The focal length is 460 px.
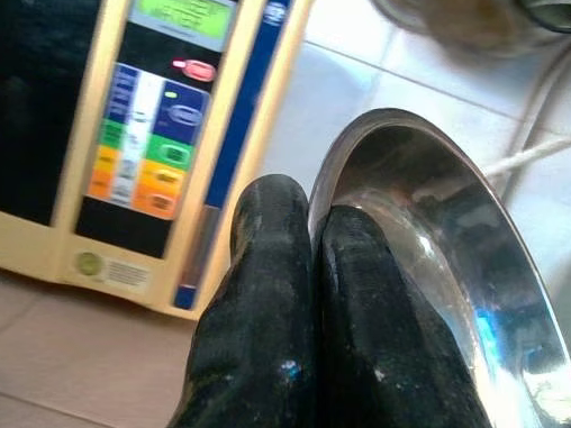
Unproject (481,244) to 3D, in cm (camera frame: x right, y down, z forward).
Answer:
(9.3, 1.4, 21.7)

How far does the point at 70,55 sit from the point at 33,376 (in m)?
0.209

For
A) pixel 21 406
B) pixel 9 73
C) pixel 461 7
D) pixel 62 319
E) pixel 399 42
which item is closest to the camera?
pixel 21 406

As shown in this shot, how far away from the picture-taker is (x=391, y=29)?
46.0cm

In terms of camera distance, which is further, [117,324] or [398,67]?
[398,67]

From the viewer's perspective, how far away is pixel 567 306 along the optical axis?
50.1 centimetres

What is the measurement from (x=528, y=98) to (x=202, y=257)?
1.258 ft

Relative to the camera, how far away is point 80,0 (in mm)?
286

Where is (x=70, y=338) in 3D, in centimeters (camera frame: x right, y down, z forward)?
(-15.3, 8.9, 32.0)

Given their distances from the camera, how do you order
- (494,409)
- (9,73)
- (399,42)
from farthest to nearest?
(399,42)
(9,73)
(494,409)

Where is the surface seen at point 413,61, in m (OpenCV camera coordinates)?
(0.134, -0.162, 0.471)

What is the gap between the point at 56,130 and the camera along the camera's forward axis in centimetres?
30.8

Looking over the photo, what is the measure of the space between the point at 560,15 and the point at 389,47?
0.506ft

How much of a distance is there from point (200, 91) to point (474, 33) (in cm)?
25.0

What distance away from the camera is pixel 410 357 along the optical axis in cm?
5.9

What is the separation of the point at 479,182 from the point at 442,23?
25.8 centimetres

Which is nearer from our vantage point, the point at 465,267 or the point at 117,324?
the point at 465,267

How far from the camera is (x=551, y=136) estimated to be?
0.491 meters

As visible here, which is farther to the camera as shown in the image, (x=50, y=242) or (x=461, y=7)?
(x=461, y=7)

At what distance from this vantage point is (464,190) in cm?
20.7

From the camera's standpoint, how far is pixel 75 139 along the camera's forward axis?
310 mm

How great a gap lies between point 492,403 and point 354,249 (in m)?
0.167

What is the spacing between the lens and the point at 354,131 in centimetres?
12.9
